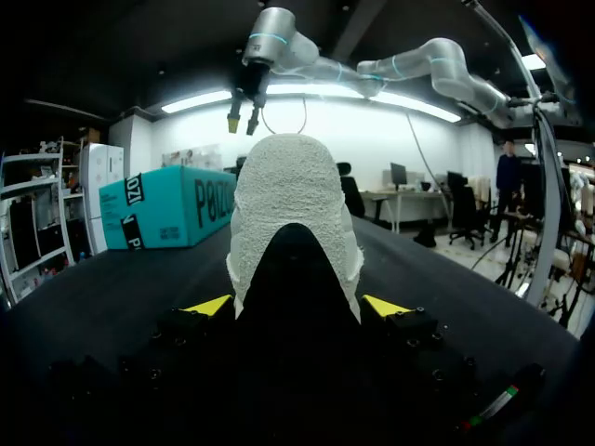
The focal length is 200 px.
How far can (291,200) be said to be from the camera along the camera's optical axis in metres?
0.092

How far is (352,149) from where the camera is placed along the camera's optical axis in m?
3.136

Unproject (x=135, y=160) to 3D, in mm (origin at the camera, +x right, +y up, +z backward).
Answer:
(-2825, 1176, -2378)

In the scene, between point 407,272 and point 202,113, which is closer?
point 407,272

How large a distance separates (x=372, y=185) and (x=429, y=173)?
4.813 feet

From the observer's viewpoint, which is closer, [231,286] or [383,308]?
[383,308]

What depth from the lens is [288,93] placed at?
9.250 feet

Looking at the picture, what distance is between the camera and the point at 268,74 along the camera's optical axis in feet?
1.226

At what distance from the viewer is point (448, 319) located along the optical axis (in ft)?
0.347

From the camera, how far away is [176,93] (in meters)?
2.230

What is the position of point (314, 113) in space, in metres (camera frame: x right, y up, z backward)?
(0.285, 1.966, -2.969)

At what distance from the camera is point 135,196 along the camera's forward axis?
297 millimetres

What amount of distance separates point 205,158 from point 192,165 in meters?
0.330

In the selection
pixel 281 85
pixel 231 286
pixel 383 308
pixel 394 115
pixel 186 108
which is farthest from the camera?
pixel 394 115

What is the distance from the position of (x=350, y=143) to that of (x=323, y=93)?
1.012 meters

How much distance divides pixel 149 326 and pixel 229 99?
12.355 ft

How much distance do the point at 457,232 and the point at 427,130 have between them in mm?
2265

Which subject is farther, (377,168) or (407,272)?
(377,168)

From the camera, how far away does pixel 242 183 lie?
0.096 m

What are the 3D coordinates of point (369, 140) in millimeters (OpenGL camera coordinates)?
(1283, 1568, -3121)

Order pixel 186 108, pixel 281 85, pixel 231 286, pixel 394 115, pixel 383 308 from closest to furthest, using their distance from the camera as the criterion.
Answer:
1. pixel 383 308
2. pixel 231 286
3. pixel 281 85
4. pixel 186 108
5. pixel 394 115

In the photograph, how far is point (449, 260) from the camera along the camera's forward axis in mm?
206

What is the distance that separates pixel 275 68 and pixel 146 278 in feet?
1.754
